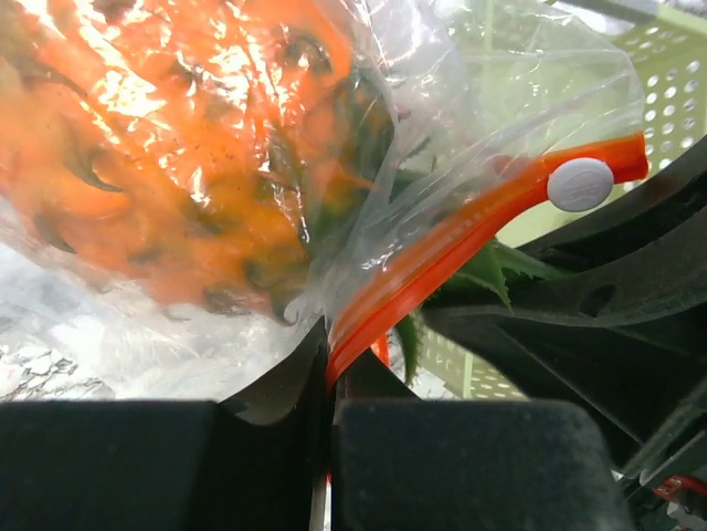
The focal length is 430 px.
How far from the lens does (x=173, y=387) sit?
0.293 meters

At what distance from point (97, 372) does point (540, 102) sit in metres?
0.401

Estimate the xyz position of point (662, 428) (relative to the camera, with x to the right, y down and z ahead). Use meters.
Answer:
(0.074, 0.038, 0.104)

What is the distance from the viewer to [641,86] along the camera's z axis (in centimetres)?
37.7

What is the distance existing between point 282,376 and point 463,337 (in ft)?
0.245

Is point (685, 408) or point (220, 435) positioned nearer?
point (220, 435)

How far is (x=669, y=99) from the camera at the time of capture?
358 millimetres

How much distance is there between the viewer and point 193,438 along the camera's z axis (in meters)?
0.032

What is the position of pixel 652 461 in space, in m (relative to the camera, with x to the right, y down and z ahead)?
(0.077, 0.049, 0.111)

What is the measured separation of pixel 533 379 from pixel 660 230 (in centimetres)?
5.7

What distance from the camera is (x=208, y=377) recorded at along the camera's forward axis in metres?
0.297

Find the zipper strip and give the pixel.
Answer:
(442, 254)

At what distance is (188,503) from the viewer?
2.9 centimetres

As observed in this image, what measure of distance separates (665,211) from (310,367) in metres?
0.090

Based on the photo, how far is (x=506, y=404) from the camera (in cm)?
3.3

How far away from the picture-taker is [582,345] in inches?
4.55

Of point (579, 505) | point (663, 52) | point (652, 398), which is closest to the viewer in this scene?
point (579, 505)

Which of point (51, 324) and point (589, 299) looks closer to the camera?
point (589, 299)
